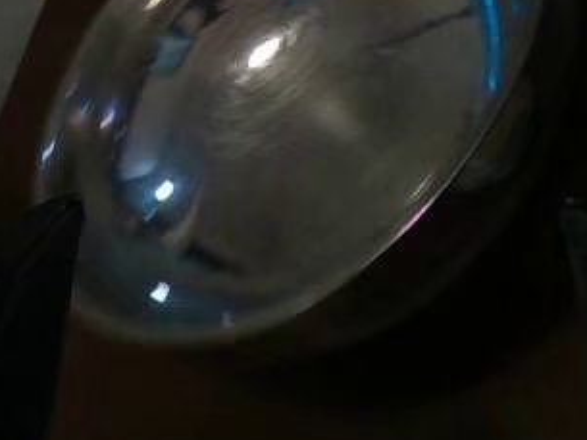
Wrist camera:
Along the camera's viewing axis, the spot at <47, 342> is 9.0 centimetres out.
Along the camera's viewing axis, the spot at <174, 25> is 26.5 centimetres out.
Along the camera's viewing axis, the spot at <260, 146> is 23.2 centimetres out.
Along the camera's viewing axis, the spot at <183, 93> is 25.7 centimetres out.
